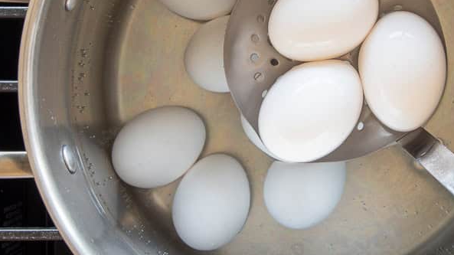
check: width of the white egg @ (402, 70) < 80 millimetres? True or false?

True.

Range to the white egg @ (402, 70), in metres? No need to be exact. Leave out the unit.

0.40

